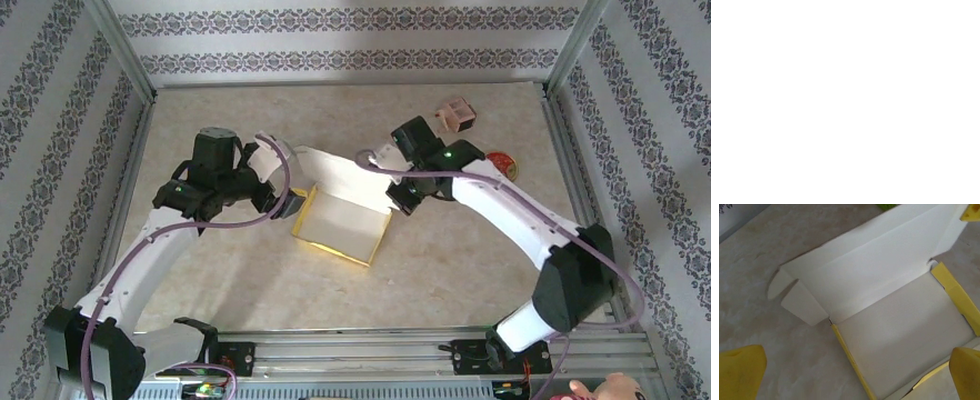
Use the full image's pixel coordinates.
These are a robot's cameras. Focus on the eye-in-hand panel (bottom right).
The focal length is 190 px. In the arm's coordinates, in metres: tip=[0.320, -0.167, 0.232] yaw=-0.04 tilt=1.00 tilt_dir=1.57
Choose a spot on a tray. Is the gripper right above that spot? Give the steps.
Tray: pixel (906, 329)
Going straight down, the gripper lands at: (866, 385)
Offset right in the image ≈ 0.070 m
Offset up in the image ≈ 0.085 m
Image right, in the arm's axes = (cos(yaw), sin(yaw)) = (cos(-0.04), sin(-0.04)) = (0.999, -0.040)
Image up, in the arm's axes = (-sin(yaw), cos(yaw)) = (0.040, 0.999)
Move = offset right * image right + offset up * image up = 0.070 * (0.999, -0.040) + 0.085 * (0.040, 0.999) = (0.073, 0.082) m
New position = tip + move = (0.320, -0.167) + (0.073, 0.082) = (0.393, -0.085) m
Distance to move = sqrt(0.073^2 + 0.082^2) = 0.110 m
Lined up (within 0.02 m)? 0.110 >= 0.02, so no
